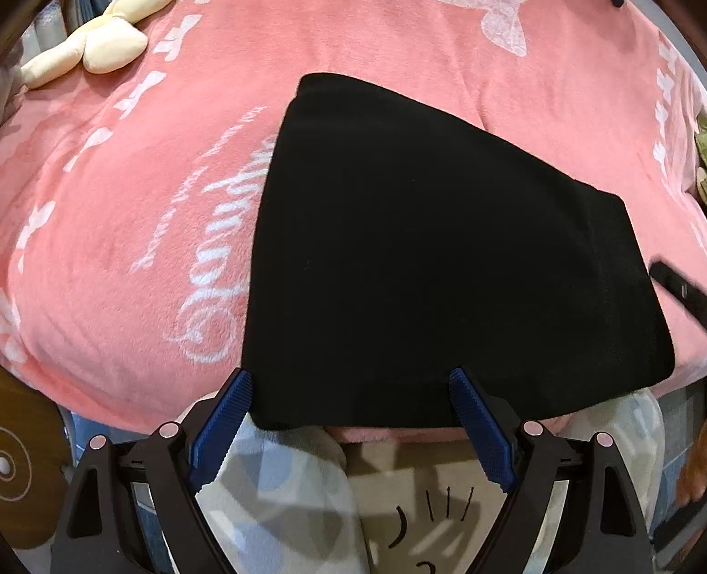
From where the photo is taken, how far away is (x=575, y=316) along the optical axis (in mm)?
131

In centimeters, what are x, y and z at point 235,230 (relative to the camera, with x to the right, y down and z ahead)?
(-7.8, -3.8, 17.5)

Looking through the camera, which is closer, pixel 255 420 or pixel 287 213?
pixel 255 420

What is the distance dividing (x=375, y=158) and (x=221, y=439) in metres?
0.152

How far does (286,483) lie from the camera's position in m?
0.122

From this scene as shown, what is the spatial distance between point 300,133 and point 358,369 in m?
0.140

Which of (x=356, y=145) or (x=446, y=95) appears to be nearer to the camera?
(x=356, y=145)

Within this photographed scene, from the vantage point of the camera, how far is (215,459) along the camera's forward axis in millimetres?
68

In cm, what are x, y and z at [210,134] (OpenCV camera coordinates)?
(-13.9, -15.1, 22.3)

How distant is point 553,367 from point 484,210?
0.097 metres

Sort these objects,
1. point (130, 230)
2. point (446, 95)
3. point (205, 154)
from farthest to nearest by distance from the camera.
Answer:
point (446, 95) → point (205, 154) → point (130, 230)

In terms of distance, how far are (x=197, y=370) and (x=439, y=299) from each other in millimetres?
164

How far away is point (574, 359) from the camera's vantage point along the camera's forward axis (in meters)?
0.125

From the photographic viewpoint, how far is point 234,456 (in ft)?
0.395

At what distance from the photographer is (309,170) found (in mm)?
146

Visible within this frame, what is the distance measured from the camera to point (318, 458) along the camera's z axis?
0.476 feet

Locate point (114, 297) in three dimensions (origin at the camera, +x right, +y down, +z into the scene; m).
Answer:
(-0.192, 0.006, 0.167)

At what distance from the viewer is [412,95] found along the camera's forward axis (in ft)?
1.016

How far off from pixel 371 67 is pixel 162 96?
0.326m

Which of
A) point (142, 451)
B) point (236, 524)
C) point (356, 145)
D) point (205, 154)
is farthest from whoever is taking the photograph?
point (205, 154)

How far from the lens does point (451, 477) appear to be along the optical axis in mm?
153

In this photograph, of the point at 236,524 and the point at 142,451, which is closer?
the point at 142,451
